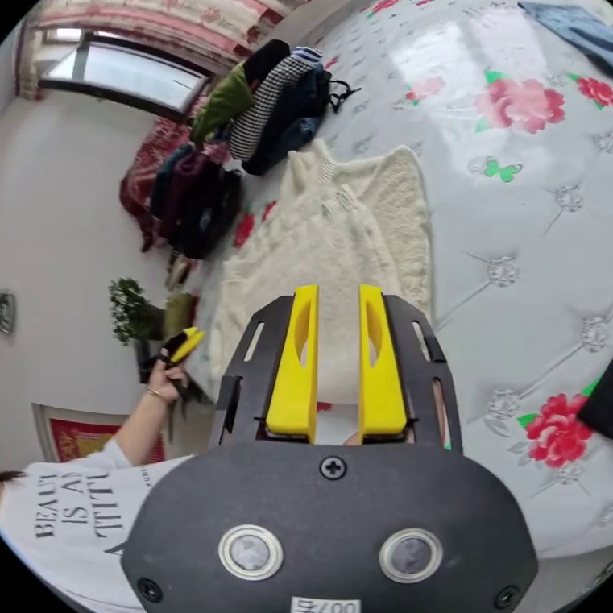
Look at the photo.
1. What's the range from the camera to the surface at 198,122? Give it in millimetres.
Approximately 590 millimetres.
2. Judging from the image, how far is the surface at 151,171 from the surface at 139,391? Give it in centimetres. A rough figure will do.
Just about 185 centimetres.
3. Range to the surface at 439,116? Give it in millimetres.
Somewhere near 287 millimetres.
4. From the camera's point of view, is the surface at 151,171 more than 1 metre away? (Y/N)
Y.
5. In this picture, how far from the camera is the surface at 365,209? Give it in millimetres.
It's roughly 374 millimetres from the lens.
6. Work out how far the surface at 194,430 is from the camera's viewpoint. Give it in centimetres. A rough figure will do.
187 centimetres, roughly.
